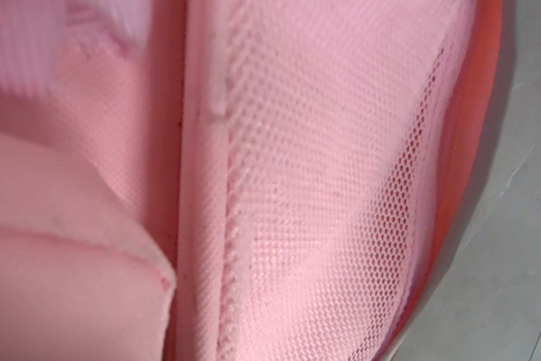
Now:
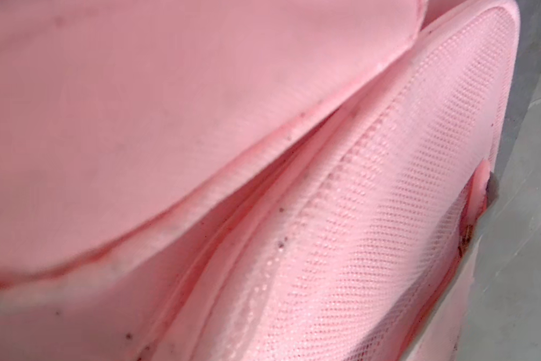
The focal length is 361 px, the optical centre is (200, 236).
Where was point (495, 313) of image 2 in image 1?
[449, 299]
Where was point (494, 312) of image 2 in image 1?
[448, 298]
